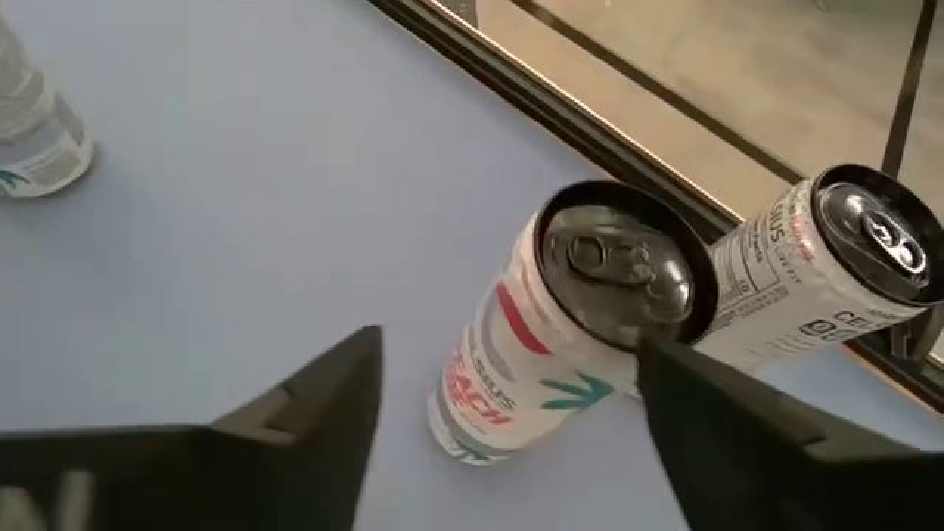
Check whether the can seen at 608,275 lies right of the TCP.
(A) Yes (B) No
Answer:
A
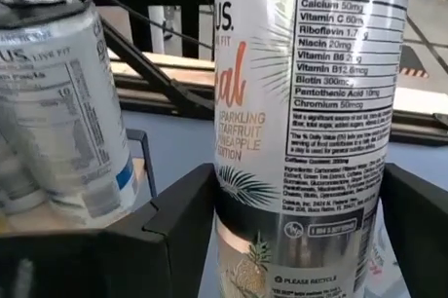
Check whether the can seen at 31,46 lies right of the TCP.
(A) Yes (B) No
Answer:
B
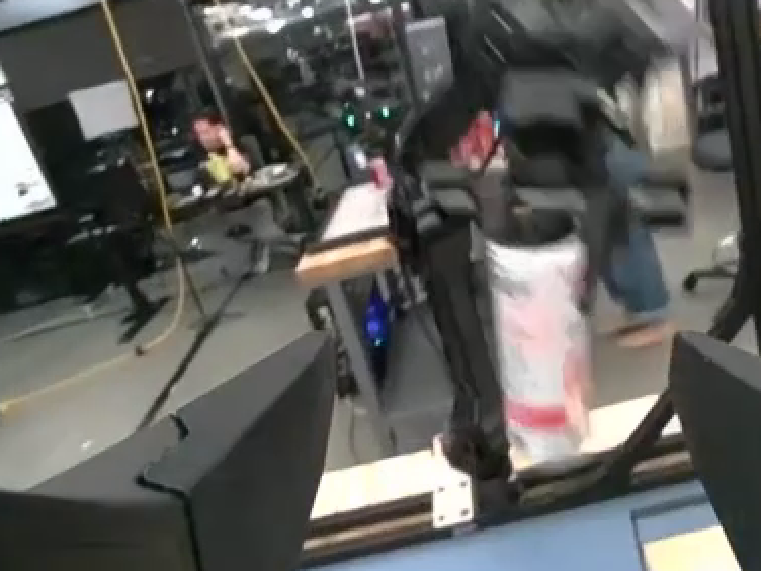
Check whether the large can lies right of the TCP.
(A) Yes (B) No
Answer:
A
